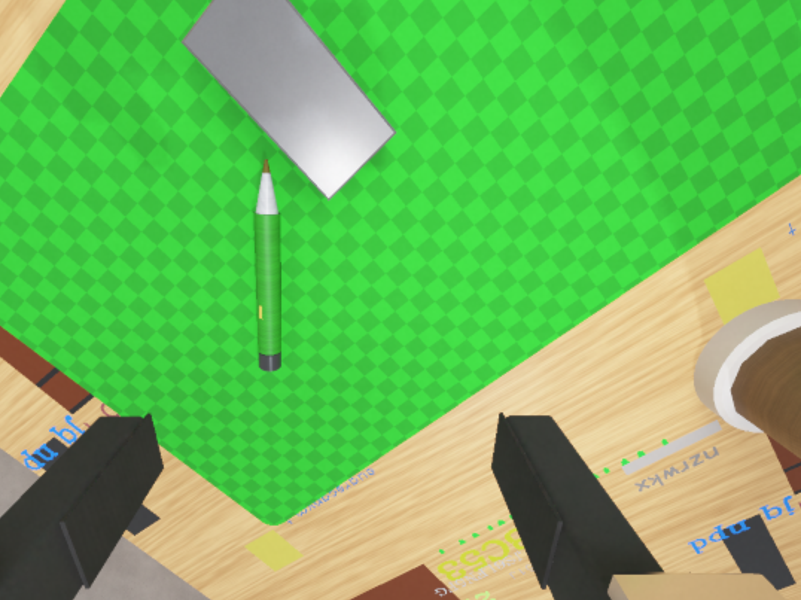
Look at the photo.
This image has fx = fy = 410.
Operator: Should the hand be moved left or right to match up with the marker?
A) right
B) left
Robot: B) left
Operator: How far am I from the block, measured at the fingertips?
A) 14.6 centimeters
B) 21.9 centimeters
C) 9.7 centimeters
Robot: A) 14.6 centimeters
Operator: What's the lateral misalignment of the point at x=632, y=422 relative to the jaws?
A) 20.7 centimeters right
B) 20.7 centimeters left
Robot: A) 20.7 centimeters right
